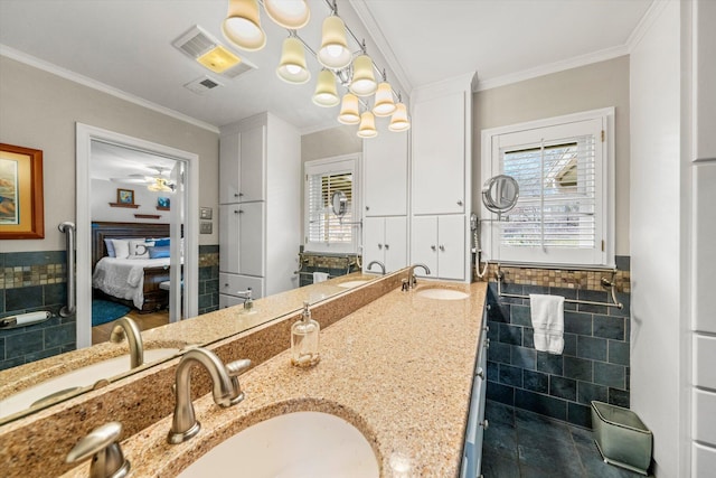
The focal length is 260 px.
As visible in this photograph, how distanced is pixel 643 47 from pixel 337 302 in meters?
2.15

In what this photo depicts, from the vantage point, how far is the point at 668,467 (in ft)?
3.94

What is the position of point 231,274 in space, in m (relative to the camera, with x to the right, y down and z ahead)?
(-0.38, 0.11, 0.78)

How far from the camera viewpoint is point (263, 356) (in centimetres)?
75

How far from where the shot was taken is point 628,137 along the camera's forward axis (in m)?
1.59

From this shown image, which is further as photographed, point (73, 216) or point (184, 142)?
point (184, 142)

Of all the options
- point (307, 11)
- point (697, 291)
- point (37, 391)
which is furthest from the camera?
point (697, 291)

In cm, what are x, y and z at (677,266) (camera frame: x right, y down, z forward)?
(140, 12, 114)

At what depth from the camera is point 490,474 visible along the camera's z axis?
136cm

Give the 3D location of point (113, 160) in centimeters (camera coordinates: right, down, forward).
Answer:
(-51, -16, 54)

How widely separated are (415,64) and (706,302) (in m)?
1.89

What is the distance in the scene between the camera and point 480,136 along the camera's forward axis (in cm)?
200

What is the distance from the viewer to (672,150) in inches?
46.5

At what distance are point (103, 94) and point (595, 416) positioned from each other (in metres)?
2.58

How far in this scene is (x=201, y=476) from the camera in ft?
1.49

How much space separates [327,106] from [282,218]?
1.69 feet

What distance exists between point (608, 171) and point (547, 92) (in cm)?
67

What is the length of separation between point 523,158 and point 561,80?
1.79 feet

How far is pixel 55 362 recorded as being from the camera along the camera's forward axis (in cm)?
46

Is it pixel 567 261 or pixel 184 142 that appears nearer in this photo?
pixel 184 142

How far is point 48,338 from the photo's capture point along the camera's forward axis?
18.1 inches

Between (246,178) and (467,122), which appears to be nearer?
(246,178)

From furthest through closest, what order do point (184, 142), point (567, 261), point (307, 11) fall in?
1. point (567, 261)
2. point (307, 11)
3. point (184, 142)
